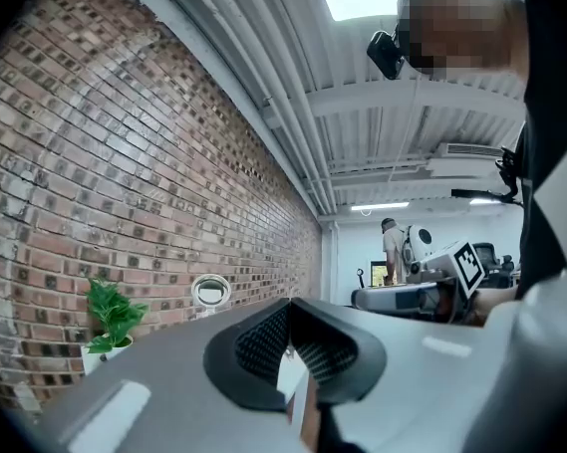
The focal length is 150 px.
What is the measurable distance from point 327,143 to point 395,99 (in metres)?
1.174

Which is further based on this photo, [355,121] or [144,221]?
[355,121]

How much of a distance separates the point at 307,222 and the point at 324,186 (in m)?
0.740

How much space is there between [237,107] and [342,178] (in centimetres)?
211.3

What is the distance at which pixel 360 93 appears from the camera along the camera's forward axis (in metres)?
1.072

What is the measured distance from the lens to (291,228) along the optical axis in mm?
2053

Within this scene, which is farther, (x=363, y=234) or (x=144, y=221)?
(x=363, y=234)

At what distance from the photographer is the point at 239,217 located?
3.565 feet

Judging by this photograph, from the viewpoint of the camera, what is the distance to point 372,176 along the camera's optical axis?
2.328 m

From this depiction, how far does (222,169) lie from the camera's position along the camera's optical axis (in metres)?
0.936

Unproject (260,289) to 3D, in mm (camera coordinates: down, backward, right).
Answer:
(558, -1275, -202)

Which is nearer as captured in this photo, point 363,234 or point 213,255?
point 213,255

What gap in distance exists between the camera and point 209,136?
816 millimetres

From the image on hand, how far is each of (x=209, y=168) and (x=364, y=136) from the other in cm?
213.0

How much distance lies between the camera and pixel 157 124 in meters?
0.507

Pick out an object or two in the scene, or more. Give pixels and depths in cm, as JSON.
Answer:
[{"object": "raised lid", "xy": [210, 290], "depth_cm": 46.9}]

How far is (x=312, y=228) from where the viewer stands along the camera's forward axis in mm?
3165

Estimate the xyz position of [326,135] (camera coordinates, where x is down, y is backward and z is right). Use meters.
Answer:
(-1.309, -1.920, 0.622)
